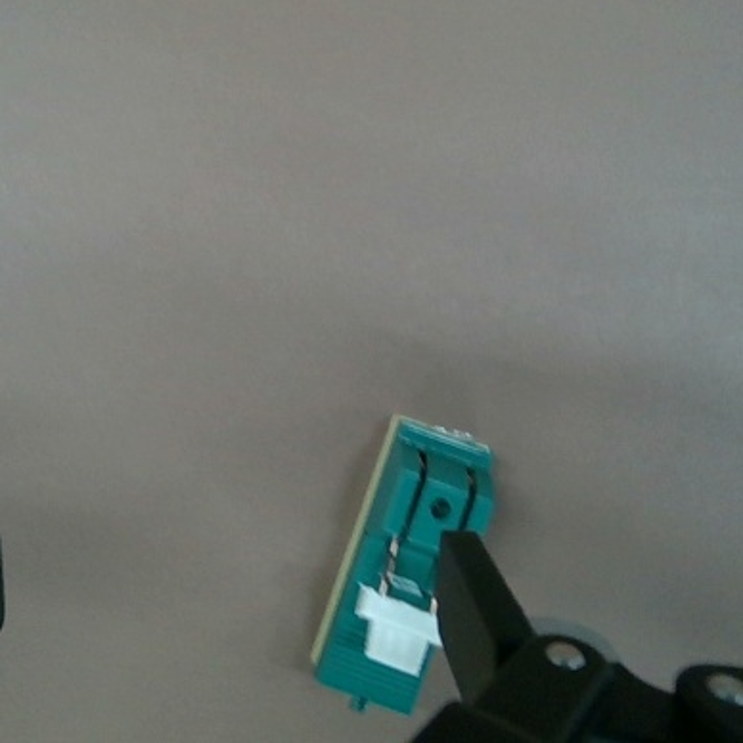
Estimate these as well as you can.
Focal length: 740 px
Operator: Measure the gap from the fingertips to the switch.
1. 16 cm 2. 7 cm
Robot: 1
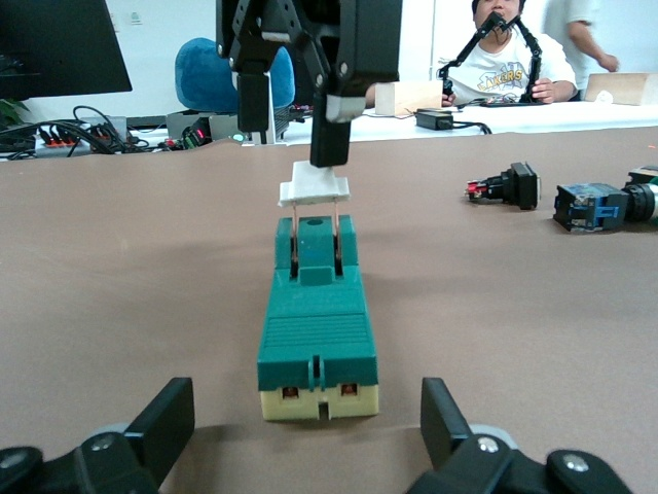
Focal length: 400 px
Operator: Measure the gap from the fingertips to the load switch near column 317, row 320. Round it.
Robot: 4 cm
